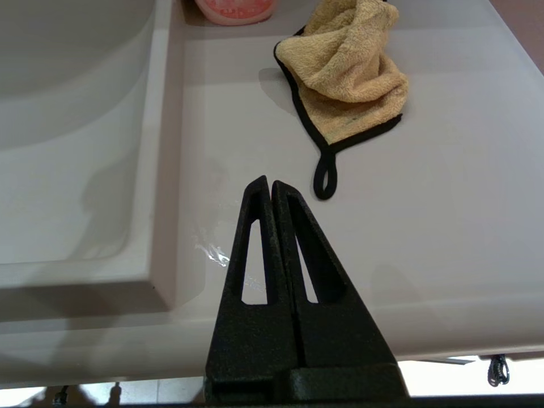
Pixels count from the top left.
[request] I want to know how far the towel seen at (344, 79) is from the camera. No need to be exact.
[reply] I'd estimate 30 cm.
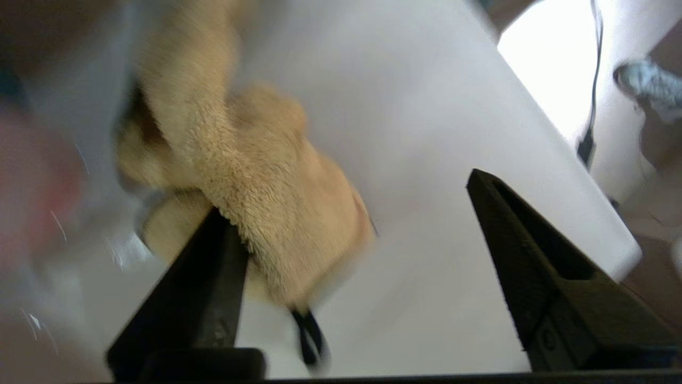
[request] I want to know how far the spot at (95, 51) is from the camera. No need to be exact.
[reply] I'd estimate 19 cm.
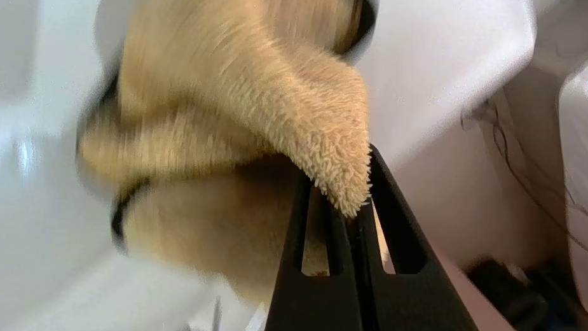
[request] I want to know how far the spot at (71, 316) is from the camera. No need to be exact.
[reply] I'd estimate 23 cm.
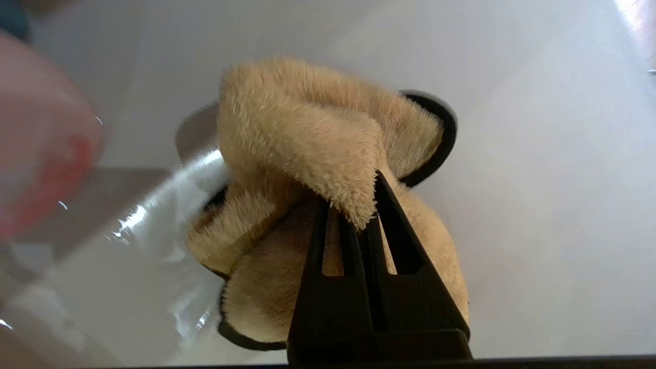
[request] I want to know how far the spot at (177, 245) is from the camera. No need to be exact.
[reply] I'd estimate 16 cm.
